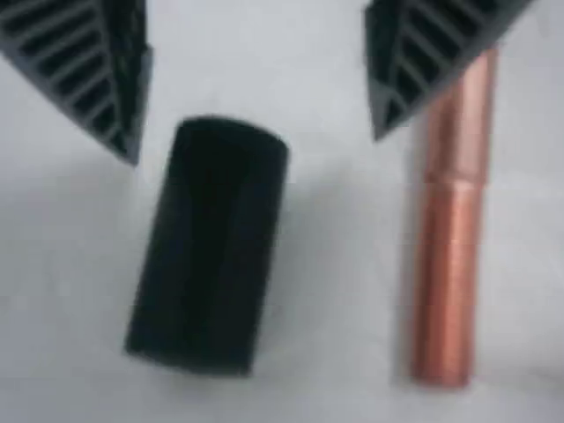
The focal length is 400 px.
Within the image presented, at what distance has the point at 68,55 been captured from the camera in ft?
0.247

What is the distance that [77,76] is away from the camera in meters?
0.080

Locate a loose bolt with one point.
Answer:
(448, 256)

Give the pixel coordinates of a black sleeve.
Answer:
(209, 256)
